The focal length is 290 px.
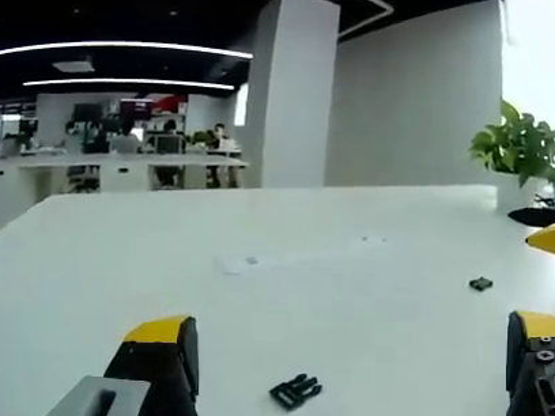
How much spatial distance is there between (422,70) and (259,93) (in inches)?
63.39

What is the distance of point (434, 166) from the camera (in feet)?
7.458

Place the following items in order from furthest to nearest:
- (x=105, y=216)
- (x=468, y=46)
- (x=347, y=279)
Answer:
(x=468, y=46) > (x=105, y=216) > (x=347, y=279)

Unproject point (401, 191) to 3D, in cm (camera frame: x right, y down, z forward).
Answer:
(43.0, -5.6, 93.3)

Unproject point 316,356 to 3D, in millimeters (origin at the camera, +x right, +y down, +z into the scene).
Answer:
(22, 107, 186)

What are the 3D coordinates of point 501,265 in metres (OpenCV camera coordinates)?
(0.304, 0.090, 0.307)

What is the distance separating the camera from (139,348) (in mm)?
82

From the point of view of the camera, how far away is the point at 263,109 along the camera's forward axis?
248.8cm

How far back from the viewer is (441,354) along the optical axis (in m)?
0.170

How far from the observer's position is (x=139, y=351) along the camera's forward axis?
8.0 cm

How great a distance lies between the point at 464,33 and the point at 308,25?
153.3cm

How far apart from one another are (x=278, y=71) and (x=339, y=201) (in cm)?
209.0

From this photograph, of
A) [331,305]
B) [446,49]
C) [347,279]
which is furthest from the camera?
[446,49]

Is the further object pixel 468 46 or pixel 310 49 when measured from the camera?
pixel 310 49

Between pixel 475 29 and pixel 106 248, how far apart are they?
2.827 metres

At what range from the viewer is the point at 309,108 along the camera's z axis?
8.490 feet

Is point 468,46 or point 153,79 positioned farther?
point 153,79

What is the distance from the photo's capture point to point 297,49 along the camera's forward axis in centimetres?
246.1

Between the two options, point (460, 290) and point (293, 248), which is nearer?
point (460, 290)

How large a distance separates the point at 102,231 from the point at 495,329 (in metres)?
0.538

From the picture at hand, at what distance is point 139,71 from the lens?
484.4cm

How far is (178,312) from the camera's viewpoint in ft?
0.774
